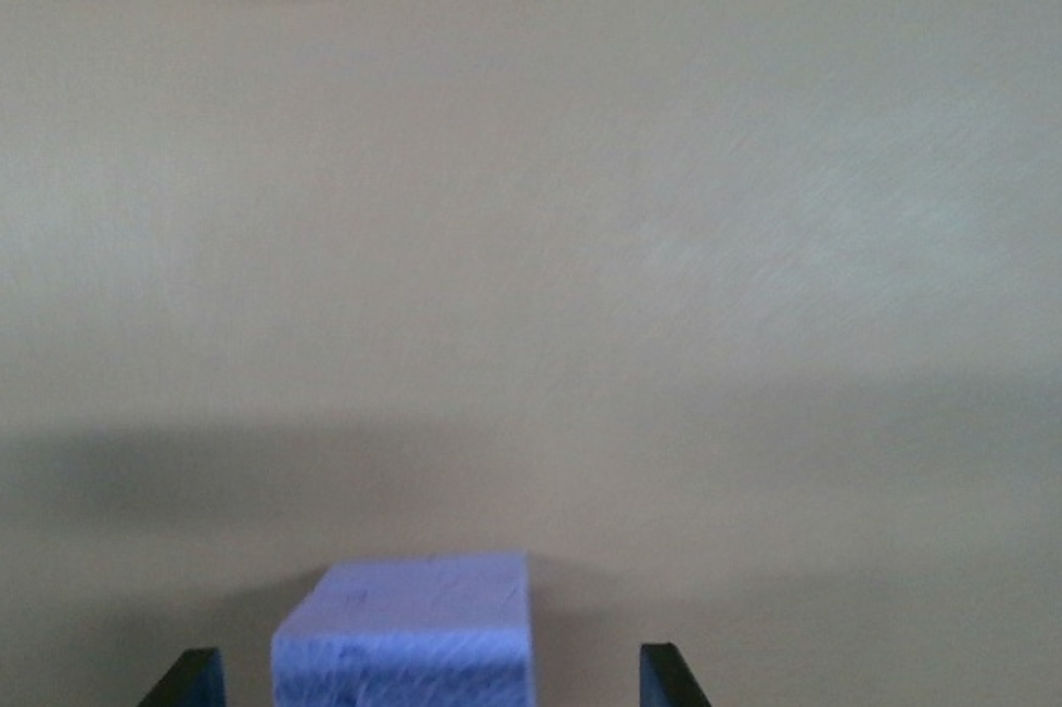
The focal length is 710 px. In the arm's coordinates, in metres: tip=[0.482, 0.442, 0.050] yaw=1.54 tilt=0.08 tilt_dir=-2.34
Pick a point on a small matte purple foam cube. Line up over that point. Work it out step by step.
Small matte purple foam cube: at (408, 696)
Where the gripper would land: (434, 654)
Gap right in the picture: about -0.006 m
Gap up in the picture: about -0.007 m
Picture right, in the arm's axes = (cos(yaw), sin(yaw)) = (cos(1.54), sin(1.54)) = (0.031, 1.000)
Picture up, in the arm's axes = (-sin(yaw), cos(yaw)) = (-1.000, 0.031)
Move = gap right * picture right + gap up * picture up = -0.006 * (0.031, 1.000) + (-0.007) * (-1.000, 0.031) = (0.007, -0.006) m
Goal = tip + move = (0.482, 0.442) + (0.007, -0.006) = (0.489, 0.436) m
Distance to move = sqrt(0.007^2 + (-0.006)^2) = 0.009 m
Lined up already (within 0.02 m)? 0.009 < 0.02, so yes
